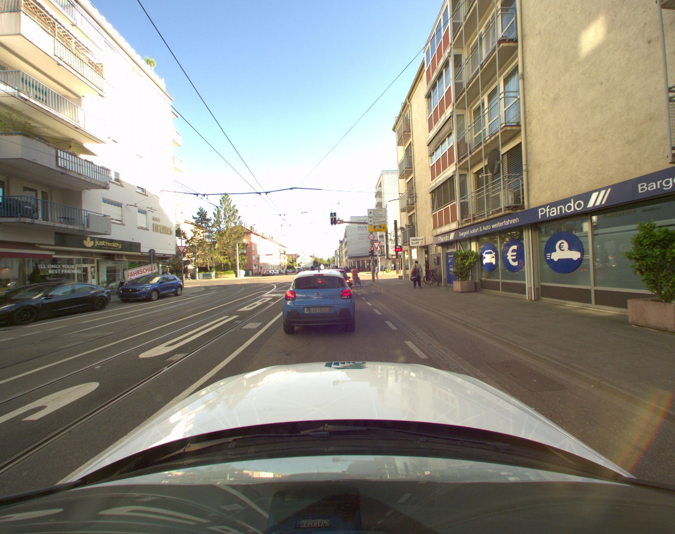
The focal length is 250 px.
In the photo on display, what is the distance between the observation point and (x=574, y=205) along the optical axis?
20.6 feet

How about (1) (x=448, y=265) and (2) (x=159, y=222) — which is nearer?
(1) (x=448, y=265)

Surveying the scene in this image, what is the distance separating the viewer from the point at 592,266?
253 inches

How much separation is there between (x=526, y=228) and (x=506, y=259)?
1.63 m

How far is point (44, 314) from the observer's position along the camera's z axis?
9.67 meters

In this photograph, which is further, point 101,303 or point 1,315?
point 101,303

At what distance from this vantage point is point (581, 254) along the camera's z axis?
6.72m

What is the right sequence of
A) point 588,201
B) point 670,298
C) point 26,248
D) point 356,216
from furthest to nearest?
point 356,216, point 26,248, point 588,201, point 670,298

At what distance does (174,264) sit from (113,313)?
61.1 m

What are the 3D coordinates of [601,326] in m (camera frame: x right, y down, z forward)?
(5.03, 1.17, 4.88)

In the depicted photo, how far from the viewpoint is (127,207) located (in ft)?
61.2

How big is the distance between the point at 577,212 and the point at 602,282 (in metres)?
1.81

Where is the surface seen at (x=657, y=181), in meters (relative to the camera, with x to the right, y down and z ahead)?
(5.81, -1.53, 4.66)

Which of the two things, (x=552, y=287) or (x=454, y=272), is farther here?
(x=454, y=272)

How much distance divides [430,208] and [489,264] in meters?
5.17

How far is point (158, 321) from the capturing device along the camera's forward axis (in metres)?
8.02

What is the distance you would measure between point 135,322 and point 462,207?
13095 millimetres

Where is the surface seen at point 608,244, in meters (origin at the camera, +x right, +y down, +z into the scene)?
(6.41, -0.50, 6.07)

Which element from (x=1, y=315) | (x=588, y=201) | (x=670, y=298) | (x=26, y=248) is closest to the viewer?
(x=670, y=298)

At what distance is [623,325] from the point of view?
4881mm

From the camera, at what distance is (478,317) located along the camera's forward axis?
21.2 feet

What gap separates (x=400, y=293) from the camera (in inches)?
499

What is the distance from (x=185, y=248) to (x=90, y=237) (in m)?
8.87
